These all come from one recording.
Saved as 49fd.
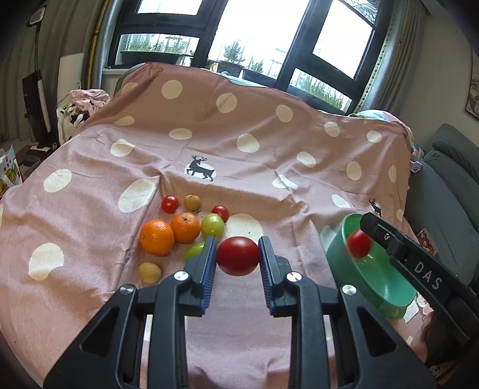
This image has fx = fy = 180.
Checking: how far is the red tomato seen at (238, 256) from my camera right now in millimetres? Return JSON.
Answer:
{"estimate_mm": 104}
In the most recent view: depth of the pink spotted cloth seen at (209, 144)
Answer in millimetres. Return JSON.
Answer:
{"estimate_mm": 471}
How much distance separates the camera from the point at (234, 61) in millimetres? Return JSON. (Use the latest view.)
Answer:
{"estimate_mm": 1002}
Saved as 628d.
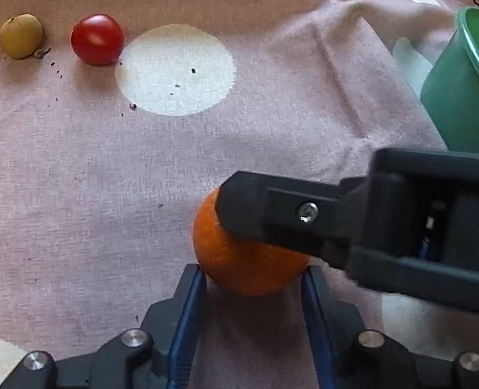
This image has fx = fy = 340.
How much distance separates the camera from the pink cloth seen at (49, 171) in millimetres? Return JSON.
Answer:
{"estimate_mm": 130}
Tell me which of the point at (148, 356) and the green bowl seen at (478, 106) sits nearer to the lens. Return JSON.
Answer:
{"estimate": "point at (148, 356)"}
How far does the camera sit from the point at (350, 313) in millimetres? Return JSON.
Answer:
{"estimate_mm": 90}
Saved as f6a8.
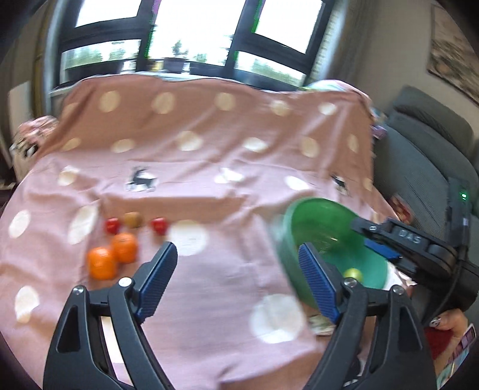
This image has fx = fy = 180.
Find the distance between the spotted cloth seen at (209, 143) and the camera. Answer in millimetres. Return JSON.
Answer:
{"estimate_mm": 483}
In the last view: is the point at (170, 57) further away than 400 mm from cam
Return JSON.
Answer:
{"estimate": true}
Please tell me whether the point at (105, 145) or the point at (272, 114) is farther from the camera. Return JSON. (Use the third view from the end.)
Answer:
{"estimate": "point at (272, 114)"}
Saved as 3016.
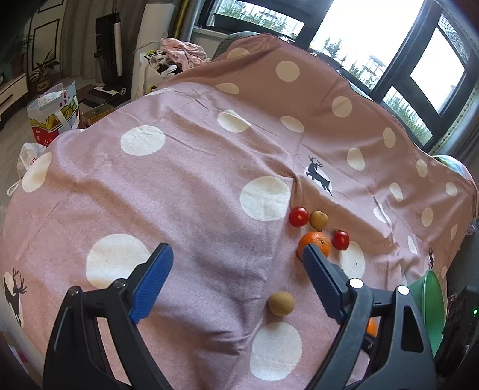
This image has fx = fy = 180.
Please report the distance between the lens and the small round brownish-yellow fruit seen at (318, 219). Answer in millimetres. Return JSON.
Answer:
{"estimate_mm": 242}
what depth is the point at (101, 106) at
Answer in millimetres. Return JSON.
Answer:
{"estimate_mm": 501}
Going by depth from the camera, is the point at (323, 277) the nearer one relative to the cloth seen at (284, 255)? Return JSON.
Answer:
{"estimate": true}
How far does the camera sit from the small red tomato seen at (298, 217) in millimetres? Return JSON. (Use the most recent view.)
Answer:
{"estimate_mm": 231}
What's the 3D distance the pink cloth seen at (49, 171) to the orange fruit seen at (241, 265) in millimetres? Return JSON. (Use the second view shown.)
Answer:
{"estimate_mm": 93}
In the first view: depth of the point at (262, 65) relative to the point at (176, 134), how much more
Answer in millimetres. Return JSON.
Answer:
{"estimate_mm": 559}
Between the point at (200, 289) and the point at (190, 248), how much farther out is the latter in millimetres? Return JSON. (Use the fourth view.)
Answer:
{"estimate_mm": 29}
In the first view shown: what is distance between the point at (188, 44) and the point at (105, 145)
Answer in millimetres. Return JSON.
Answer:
{"estimate_mm": 996}
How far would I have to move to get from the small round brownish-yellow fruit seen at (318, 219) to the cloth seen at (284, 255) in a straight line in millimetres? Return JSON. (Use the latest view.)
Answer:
{"estimate_mm": 78}
